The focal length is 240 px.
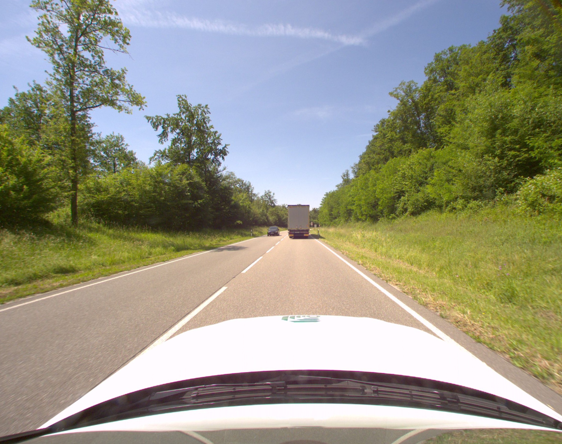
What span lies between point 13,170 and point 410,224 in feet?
76.1

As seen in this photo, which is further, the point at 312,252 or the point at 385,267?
the point at 312,252

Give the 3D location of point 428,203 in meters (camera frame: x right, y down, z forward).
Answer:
(11.78, -1.46, 18.20)

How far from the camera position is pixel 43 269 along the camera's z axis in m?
8.34

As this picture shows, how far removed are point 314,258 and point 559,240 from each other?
802 centimetres

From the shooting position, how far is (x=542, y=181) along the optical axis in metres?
8.71

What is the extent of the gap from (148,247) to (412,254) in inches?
528

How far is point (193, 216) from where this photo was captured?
3077cm

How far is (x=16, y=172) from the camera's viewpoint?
43.3 ft

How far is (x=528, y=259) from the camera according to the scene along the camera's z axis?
20.3ft

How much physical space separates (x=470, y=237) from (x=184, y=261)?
12934mm

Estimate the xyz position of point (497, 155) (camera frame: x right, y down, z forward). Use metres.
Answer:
(12.42, -3.75, 12.81)

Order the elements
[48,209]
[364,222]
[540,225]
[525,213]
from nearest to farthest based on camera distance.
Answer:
[540,225] < [525,213] < [48,209] < [364,222]

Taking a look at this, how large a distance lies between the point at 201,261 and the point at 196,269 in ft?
6.74

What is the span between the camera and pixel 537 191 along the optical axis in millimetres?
8753

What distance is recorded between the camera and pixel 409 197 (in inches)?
817

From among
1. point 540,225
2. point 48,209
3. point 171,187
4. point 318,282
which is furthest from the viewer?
point 171,187

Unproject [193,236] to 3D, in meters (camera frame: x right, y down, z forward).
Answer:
(-8.04, 1.39, 22.91)

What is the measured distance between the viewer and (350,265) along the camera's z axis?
8.74 meters

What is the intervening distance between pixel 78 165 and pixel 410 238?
21189mm

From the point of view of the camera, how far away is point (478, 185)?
42.1ft

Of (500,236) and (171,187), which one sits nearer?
(500,236)

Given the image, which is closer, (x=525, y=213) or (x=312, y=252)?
(x=525, y=213)
